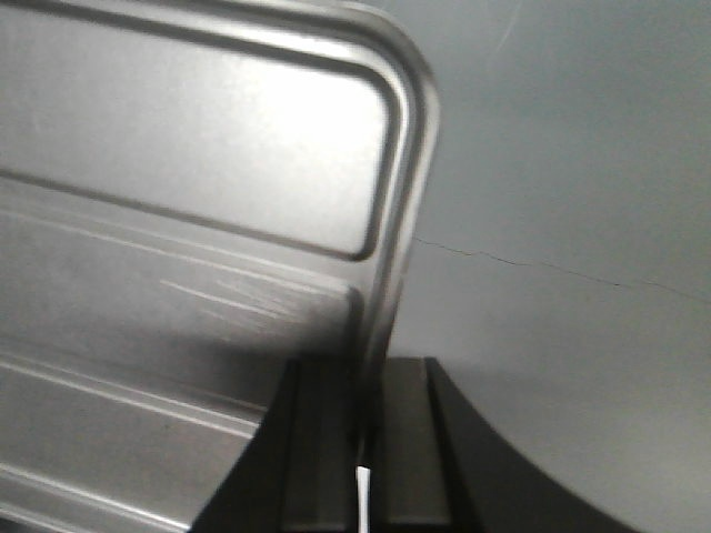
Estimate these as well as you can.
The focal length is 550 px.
The distance between the lens and the tray at [189, 167] is 11.3 centimeters.
The camera sees the spot at pixel [339, 168] at a depth of 10.8 centimeters.
The distance between the lens and the spot at pixel [291, 394] is 9.9 centimeters.
Of the spot at pixel [527, 470] and the spot at pixel [383, 139], the more distant from the viewpoint is the spot at pixel [383, 139].
Measured from the camera, the spot at pixel [131, 157] is 11.4 centimeters away.
